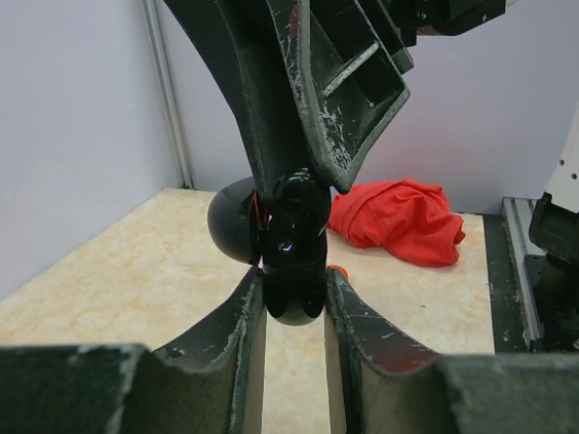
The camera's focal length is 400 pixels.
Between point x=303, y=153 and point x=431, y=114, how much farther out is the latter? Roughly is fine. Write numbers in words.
twenty-five inches
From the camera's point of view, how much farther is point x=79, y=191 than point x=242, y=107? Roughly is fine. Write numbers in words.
twenty-four inches
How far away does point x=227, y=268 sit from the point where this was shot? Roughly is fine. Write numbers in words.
twenty-six inches
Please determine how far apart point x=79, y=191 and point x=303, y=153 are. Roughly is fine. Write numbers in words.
twenty-nine inches
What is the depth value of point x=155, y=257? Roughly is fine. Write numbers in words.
twenty-eight inches
